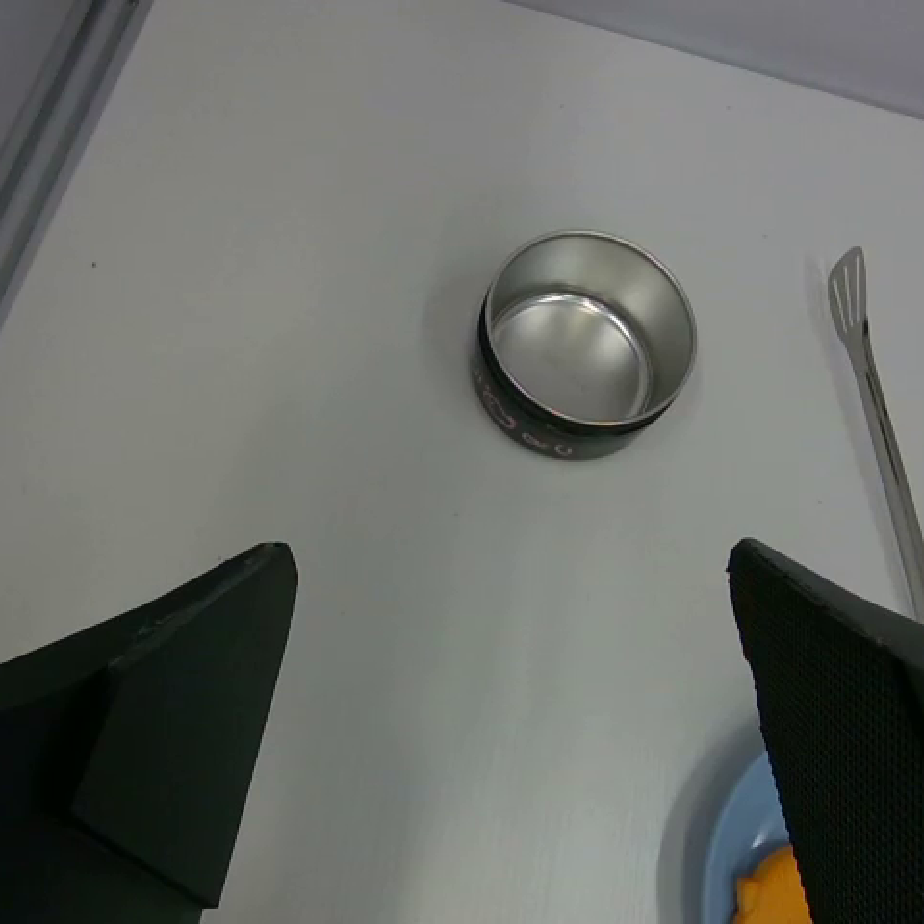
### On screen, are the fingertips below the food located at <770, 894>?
Nope.

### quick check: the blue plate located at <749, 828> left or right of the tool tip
Should be right.

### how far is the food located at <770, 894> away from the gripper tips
The fingertips are 32 cm from the food located at <770, 894>.

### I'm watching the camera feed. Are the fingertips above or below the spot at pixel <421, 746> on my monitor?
The fingertips appear above the spot at pixel <421, 746> in the picture.

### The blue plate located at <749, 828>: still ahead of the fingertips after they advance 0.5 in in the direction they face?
yep

